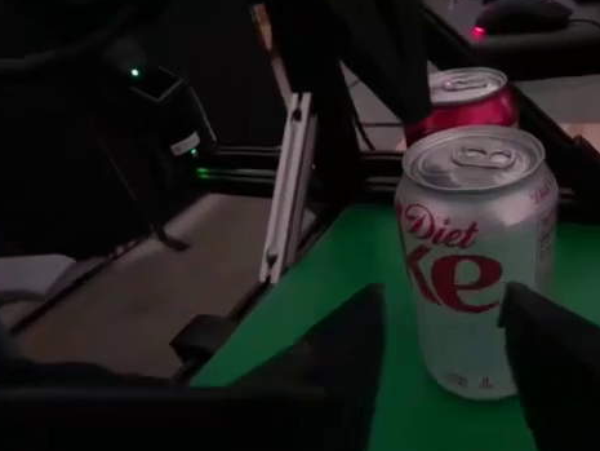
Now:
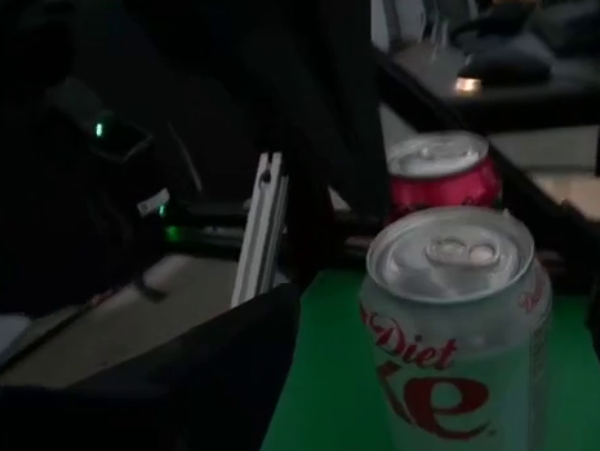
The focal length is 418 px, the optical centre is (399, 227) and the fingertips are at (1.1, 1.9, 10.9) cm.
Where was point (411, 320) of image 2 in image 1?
[442, 207]
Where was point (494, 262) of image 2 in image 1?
[510, 165]
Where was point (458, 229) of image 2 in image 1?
[479, 142]
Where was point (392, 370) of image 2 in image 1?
[423, 253]
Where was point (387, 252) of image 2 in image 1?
[421, 158]
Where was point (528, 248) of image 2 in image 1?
[539, 154]
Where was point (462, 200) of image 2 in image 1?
[483, 123]
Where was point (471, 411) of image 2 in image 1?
[487, 287]
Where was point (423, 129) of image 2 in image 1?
[445, 68]
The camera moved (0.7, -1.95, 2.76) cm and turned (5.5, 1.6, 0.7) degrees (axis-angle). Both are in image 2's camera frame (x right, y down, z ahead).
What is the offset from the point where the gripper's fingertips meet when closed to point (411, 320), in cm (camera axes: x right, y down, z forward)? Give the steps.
Match in image 1: (442, 207)
Lens distortion: small
Without the rotation = (442, 207) rotated by (-5.5, -1.6, -0.7) degrees = (430, 247)
Parallax in y = 247 − 320 = -73 px
Pixels from centre = 247 − 227 = 20 px
Depth = (focal length × move down − pixels from centre × move ahead) ÷ parallax = (418 × (-1.95) − 20 × 2.76) ÷ (-73) = (-815.1 − 55.2) ÷ (-73) = -870.3 ÷ (-73) = 11.9 cm
Right of the camera = (x − centre x) × depth ÷ focal length = (411 − 399) × 11.9 ÷ 418 = 0.3 cm
Down from the camera = (y − centre y) × depth ÷ focal length = (320 − 227) × 11.9 ÷ 418 = 2.6 cm
From the fingertips = (right, down, depth) − fingertips = (0.3, 2.6, 11.9) − (1.1, 1.9, 10.9) = (-0.8, 0.7, 1.0) cm
Would closing now pinch that exact spot? maybe
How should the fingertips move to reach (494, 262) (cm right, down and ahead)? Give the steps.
Match in image 1: (510, 165)
Lens distortion: small
Without the rotation = (510, 165) rotated by (-5.5, -1.6, -0.7) degrees = (496, 205)
Parallax in y = 205 − 262 = -57 px
Pixels from centre = 205 − 227 = -22 px
Depth = (focal length × move down − pixels from centre × move ahead) ÷ parallax = (418 × (-1.95) − (-22) × 2.76) ÷ (-57) = (-815.1 − (-60.72)) ÷ (-57) = -754.38 ÷ (-57) = 13.2 cm
Right of the camera = (x − centre x) × depth ÷ focal length = (494 − 399) × 13.2 ÷ 418 = 3.0 cm
Down from the camera = (y − centre y) × depth ÷ focal length = (262 − 227) × 13.2 ÷ 418 = 1.1 cm
From the fingertips = (right, down, depth) − fingertips = (3.0, 1.1, 13.2) − (1.1, 1.9, 10.9) = (1.9, -0.8, 2.3) cm
Would closing now pinch that exact spot? no
